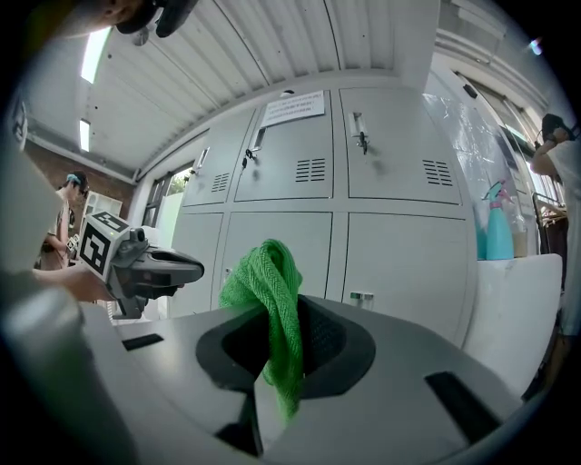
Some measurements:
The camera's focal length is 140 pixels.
The cloth at (271, 301) is at a depth of 8 cm.
Between the spot at pixel (413, 235) and the spot at pixel (341, 147), the one lying at greater depth is the spot at pixel (341, 147).
The spot at pixel (393, 164) lies at roughly 24 cm from the camera.
Ranking the spot at pixel (308, 205) and the spot at pixel (363, 213) by depth, the farther comes out as the spot at pixel (308, 205).
Along the camera's viewing axis, the spot at pixel (394, 192) is 23 cm out.
